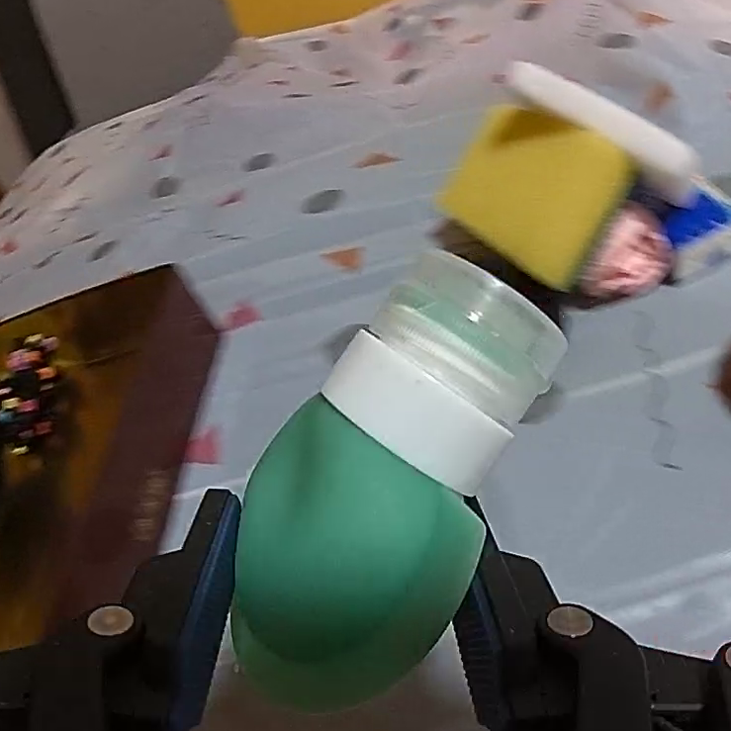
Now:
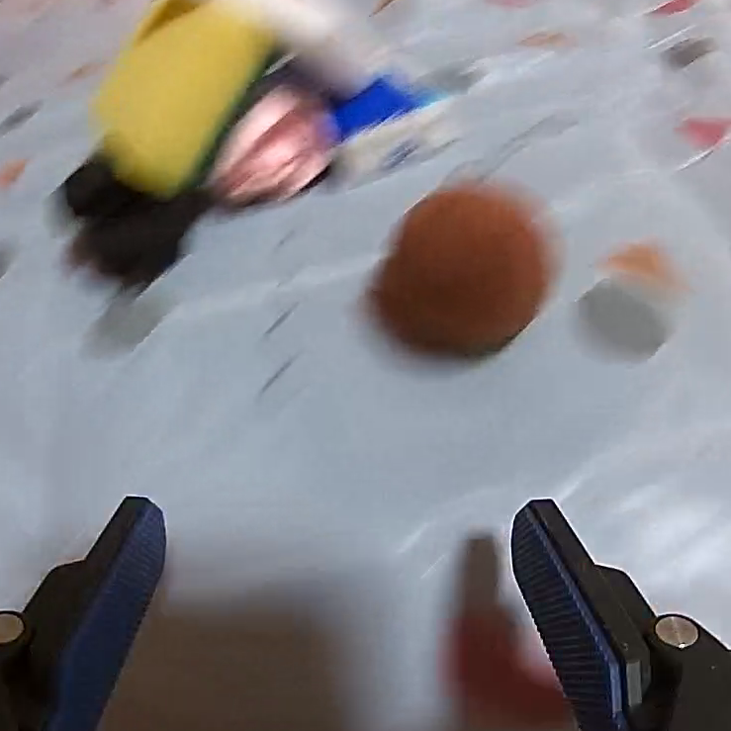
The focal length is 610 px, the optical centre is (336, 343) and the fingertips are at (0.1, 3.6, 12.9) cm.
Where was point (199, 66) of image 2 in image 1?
[589, 186]
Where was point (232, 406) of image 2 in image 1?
[641, 466]
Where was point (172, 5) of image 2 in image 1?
[523, 121]
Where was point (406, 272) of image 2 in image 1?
out of view
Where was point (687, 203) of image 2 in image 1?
out of view
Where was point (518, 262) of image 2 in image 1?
out of view
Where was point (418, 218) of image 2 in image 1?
out of view
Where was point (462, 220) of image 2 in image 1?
out of view
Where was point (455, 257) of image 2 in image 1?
out of view
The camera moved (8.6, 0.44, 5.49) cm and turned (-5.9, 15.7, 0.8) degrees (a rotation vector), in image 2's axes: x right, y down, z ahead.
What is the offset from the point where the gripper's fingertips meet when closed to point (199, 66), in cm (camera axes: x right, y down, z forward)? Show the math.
In image 1: (589, 186)
Lens distortion: too large to triangulate
Estimated depth ≈ 20.2 cm
Right of the camera ≈ -5.0 cm
Down from the camera ≈ -10.1 cm
From the fingertips = (right, down, depth) − fingertips = (-5.0, -10.1, 20.2) − (0.1, 3.6, 12.9) = (-5.1, -13.7, 7.3) cm
Would the fingertips close on that exact spot? no
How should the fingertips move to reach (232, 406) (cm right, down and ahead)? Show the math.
In image 1: (641, 466)
Lens distortion: too large to triangulate
Estimated depth ≈ 18.0 cm
Right of the camera = (x − centre x) × depth ÷ focal length = (232 − 336) × 18.0 ÷ 610 = -3.1 cm
Down from the camera = (y − centre y) × depth ÷ focal length = (406 − 343) × 18.0 ÷ 610 = 1.9 cm
From the fingertips = (right, down, depth) − fingertips = (-3.1, 1.9, 18.0) − (0.1, 3.6, 12.9) = (-3.2, -1.7, 5.1) cm
Would the fingertips close on that exact spot? no
